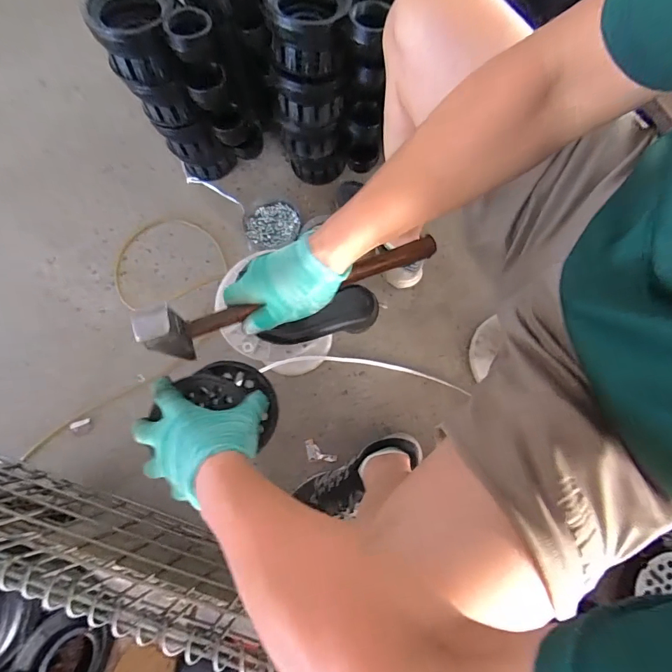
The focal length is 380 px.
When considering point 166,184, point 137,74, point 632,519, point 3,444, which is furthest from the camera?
point 166,184

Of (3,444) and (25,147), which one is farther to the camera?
(25,147)

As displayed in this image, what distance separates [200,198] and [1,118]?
1.873 feet

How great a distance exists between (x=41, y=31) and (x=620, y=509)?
1576mm

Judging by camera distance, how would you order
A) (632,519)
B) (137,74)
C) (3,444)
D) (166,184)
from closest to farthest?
(632,519), (137,74), (3,444), (166,184)

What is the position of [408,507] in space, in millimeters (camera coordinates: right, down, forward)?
(61, 144, 318)

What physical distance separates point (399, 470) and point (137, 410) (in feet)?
1.938

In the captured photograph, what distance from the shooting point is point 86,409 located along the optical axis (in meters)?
0.804

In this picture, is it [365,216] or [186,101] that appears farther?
[186,101]

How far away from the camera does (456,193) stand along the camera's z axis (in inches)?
13.72

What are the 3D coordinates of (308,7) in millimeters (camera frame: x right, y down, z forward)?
(-47, -577, 662)

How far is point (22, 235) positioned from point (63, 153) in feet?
0.746

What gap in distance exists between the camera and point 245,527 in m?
0.268

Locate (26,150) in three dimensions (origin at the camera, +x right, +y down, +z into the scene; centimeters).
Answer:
(-76.8, -46.0, 93.5)

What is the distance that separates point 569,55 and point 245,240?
724mm

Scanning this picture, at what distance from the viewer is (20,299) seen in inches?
33.73

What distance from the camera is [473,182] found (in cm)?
34.3

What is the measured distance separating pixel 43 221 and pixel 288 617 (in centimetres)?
108.4

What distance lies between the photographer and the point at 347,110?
2.435 ft

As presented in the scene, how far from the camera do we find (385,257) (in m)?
0.428

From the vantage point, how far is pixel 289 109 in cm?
71.9

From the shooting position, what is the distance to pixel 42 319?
846 mm

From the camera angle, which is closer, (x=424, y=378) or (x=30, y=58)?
(x=424, y=378)
